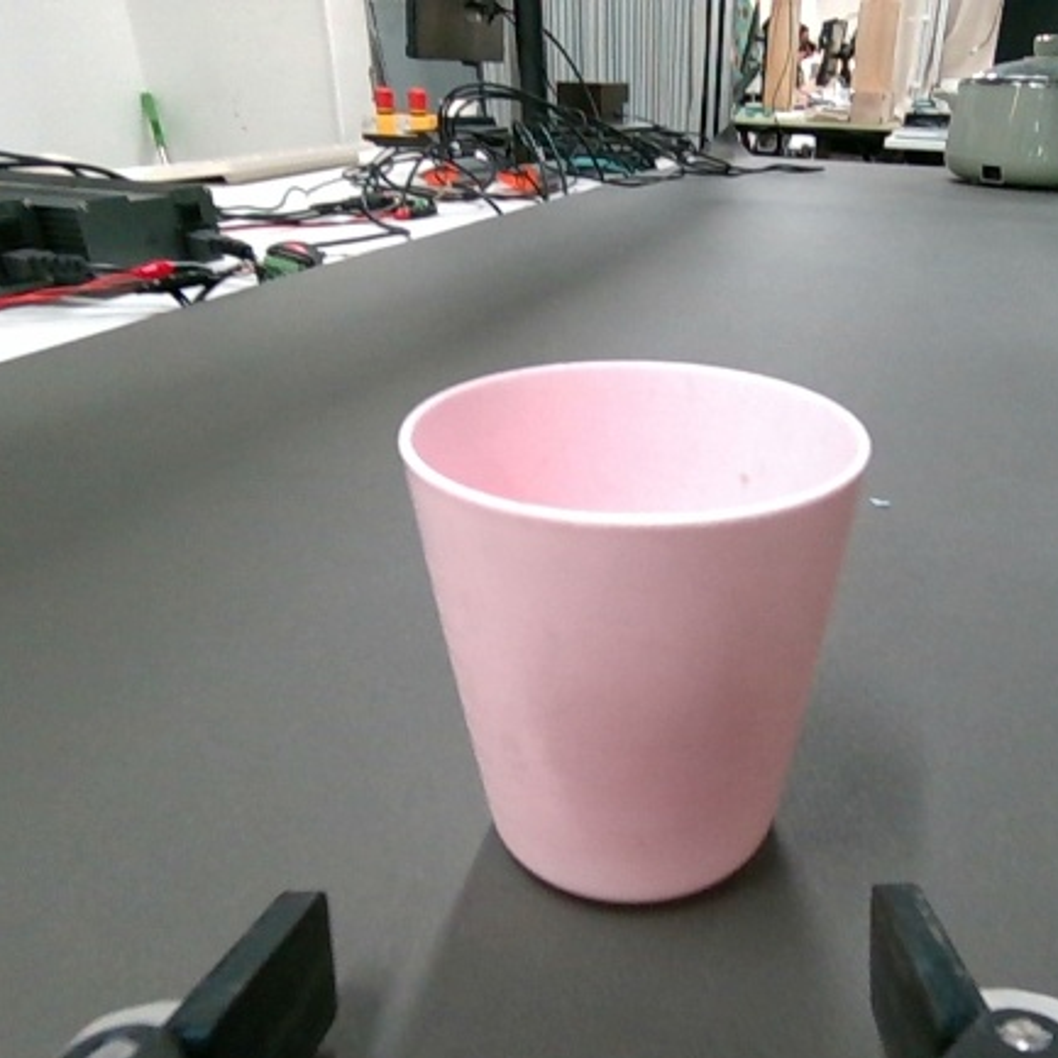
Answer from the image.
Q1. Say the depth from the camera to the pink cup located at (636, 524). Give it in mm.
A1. 122 mm

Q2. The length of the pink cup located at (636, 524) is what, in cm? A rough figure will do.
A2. 10 cm

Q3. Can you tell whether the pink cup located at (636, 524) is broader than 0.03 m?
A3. yes

